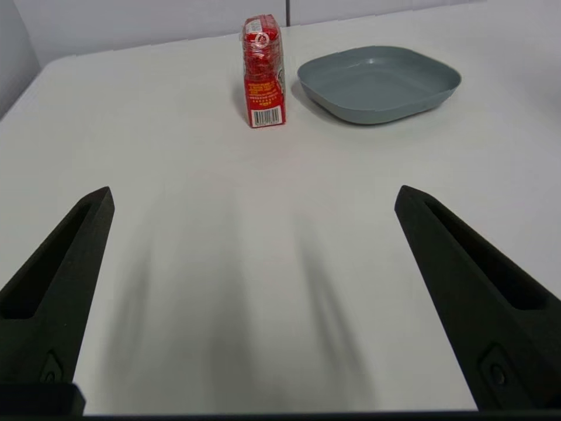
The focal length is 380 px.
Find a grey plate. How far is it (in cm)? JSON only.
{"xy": [377, 83], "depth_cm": 39.4}
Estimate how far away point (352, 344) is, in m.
0.191
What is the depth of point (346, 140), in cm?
32.9
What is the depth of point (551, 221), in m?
0.236
